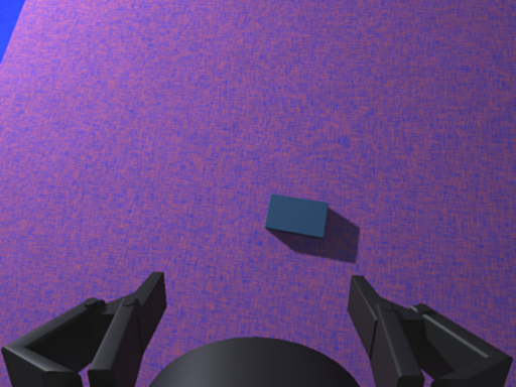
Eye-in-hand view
[request] gripper-frame offset to the point at (176, 329)?
A. right by 12.8 cm, down by 24.1 cm, forward by 24.0 cm B. right by 12.8 cm, up by 24.1 cm, forward by 24.0 cm C. left by 12.8 cm, down by 24.1 cm, forward by 24.0 cm D. left by 12.8 cm, up by 24.1 cm, forward by 24.0 cm
[reply] C.
[request] gripper-frame offset to the point at (348, 355)?
A. right by 12.7 cm, up by 24.6 cm, forward by 19.7 cm B. left by 12.7 cm, down by 24.6 cm, forward by 19.7 cm C. left by 12.7 cm, up by 24.6 cm, forward by 19.7 cm D. right by 12.7 cm, down by 24.6 cm, forward by 19.7 cm
[reply] D.
[request] Operator question: is the box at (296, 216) to the gripper's left in this view?
A. No B. Yes
[reply] A.
[request] Are my fingertips within 60 cm of the point at (476, 278)?
A. No B. Yes
[reply] B.
